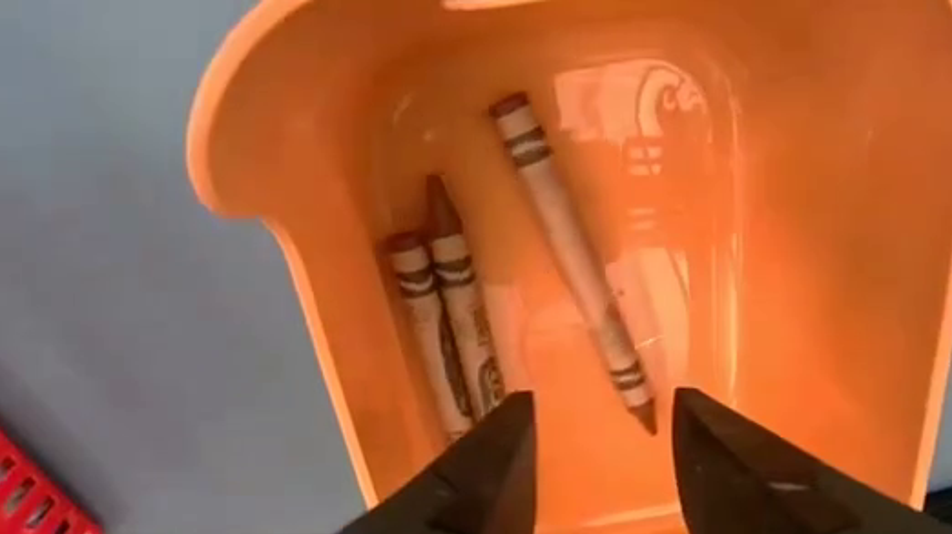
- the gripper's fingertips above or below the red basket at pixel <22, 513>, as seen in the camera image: above
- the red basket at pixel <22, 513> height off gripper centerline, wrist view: down 3.5 centimeters
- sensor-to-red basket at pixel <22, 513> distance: 14.1 centimeters
